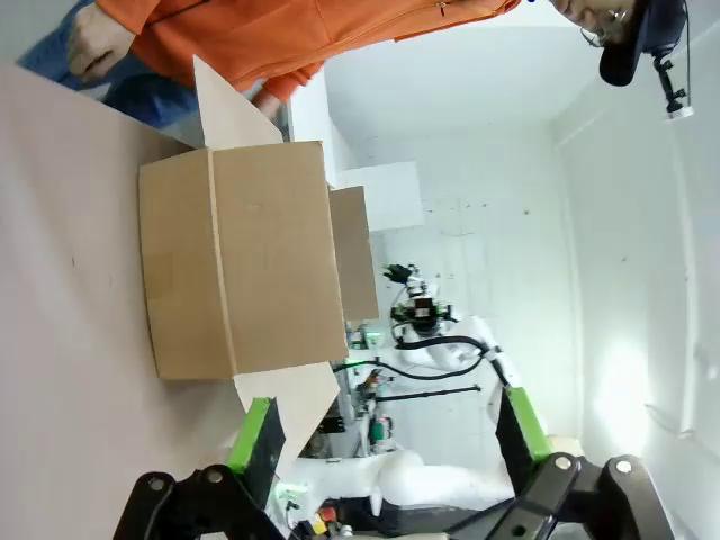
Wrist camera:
(1) How far into the scene is the point at (493, 225), counting from the camera? Answer in a sentence.
Solution: It's roughly 363.3 cm from the lens.
(2) I'm wondering how far the point at (35, 279) is from the point at (242, 417). Tell me briefly.
Solution: Best guess: 41.2 cm.
(3) Who's closer to the camera, the point at (507, 411) or the point at (357, 339)? Answer in a sentence.
Solution: I'd say the point at (507, 411).
(4) How far away does the point at (35, 279) sit from the point where this was shot? Tell me briefly.
Solution: Depth: 26.4 cm.
